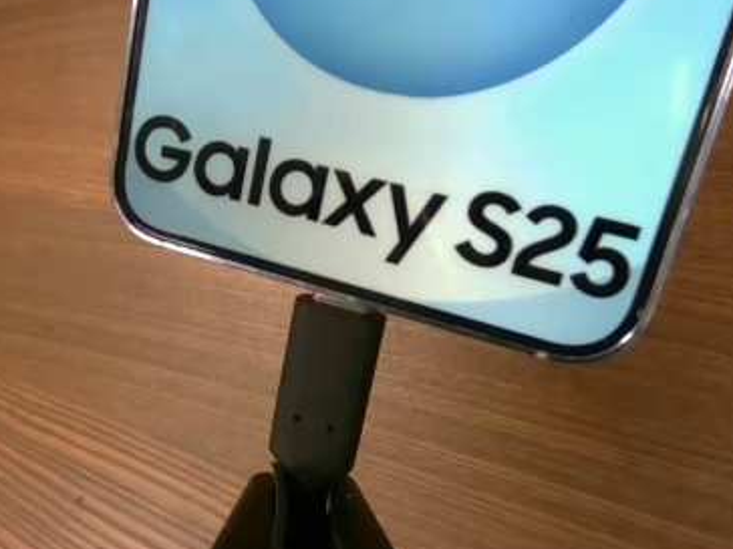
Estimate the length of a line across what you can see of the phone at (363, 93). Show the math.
Actual span ≈ 6.8 cm
Edges: (130, 65), (712, 135)
Apparent span = √((712 - 130)² + (135 - 65)²) = 586 px
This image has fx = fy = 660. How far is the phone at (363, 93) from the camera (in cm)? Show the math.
Depth = focal length × actual span / apparent span = 660 × 6.8 / 586 = 7.7 cm
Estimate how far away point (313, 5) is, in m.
0.077
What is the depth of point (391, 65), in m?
0.075
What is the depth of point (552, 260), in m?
0.073
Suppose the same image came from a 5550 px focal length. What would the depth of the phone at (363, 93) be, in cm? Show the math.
Depth = focal length × actual span / apparent span = 5550 × 6.8 / 586 = 64.4 cm
